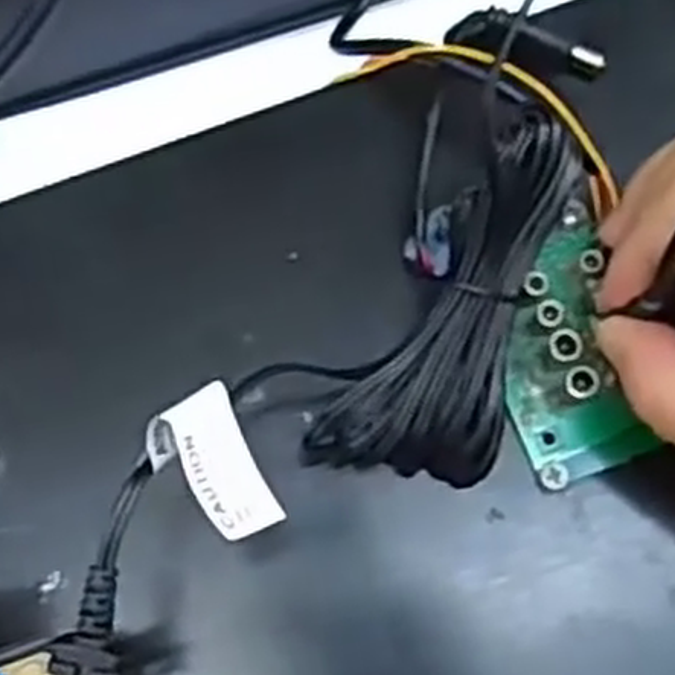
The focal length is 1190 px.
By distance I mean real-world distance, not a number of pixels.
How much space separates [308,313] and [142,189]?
0.188 feet

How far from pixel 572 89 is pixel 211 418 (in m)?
0.169

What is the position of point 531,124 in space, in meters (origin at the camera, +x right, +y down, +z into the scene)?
(0.046, -0.050, 0.286)

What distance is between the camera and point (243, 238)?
0.326m

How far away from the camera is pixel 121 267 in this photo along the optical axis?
32.6 cm

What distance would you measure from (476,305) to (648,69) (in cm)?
9.8

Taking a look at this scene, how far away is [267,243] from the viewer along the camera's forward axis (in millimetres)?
325

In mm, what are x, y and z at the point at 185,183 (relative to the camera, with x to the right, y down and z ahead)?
(-41, -41, 330)

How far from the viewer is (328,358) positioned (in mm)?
314

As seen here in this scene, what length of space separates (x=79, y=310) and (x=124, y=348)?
0.64 inches

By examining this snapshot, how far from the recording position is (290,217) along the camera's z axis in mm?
326

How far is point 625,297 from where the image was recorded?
0.276 m

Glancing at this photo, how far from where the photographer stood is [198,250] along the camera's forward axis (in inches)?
12.82

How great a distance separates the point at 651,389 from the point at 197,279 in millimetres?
124

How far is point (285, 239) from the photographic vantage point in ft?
1.067

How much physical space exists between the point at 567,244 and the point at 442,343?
0.178 ft

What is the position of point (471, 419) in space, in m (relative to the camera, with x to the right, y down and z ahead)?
(0.034, 0.021, 0.296)

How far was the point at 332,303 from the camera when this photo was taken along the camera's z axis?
319 millimetres
